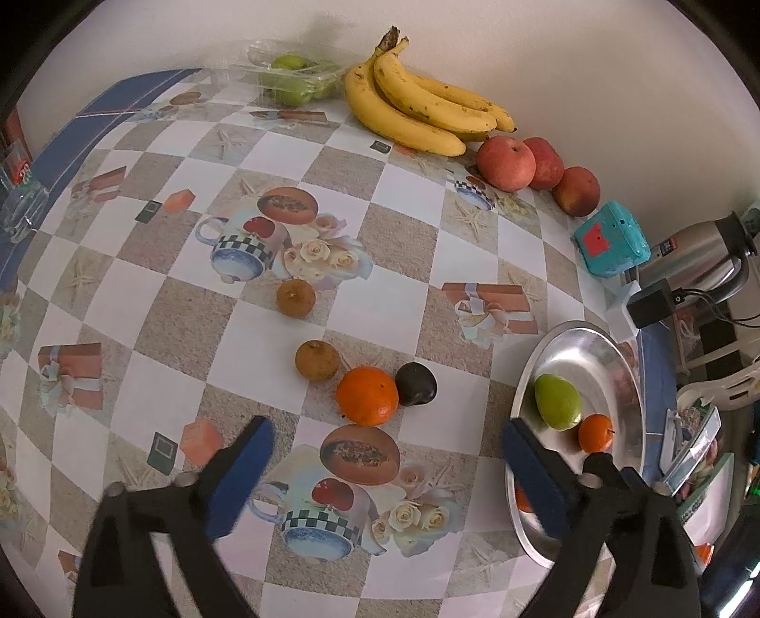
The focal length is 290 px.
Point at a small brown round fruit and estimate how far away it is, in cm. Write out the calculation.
Pixel: (318, 361)
Endpoints: (295, 360), (339, 360)
Span in the image = 339 - 295 = 44 px
True span ~ 2.7 cm
Distance from the camera = focal length * true span / span in the image = 290 * 2.7 / 44 = 17.8 cm
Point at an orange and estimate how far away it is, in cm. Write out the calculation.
Pixel: (368, 393)
Endpoints: (342, 379), (393, 413)
Span in the image = sqrt((393 - 342)**2 + (413 - 379)**2) = 61 px
True span ~ 3.6 cm
Distance from the camera = focal length * true span / span in the image = 290 * 3.6 / 61 = 17.1 cm
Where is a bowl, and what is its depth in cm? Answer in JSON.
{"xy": [579, 352], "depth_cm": 25.2}
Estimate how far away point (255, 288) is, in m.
0.19
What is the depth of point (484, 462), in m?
0.20
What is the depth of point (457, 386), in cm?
21.2
